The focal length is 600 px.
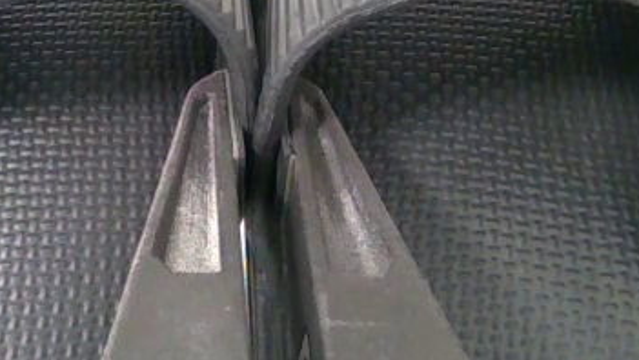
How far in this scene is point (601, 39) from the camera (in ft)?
0.47

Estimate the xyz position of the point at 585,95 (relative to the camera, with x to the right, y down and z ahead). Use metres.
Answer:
(0.058, -0.019, 0.142)

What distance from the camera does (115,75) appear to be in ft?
0.42

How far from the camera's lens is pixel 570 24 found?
144 millimetres

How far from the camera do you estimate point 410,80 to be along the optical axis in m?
0.14

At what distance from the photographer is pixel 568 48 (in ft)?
0.47

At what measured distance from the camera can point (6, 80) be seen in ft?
0.41

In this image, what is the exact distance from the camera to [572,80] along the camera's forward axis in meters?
0.14

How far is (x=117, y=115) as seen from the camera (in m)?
0.13

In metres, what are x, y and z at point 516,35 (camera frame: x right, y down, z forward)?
(0.043, -0.033, 0.141)

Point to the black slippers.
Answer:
(51, 215)
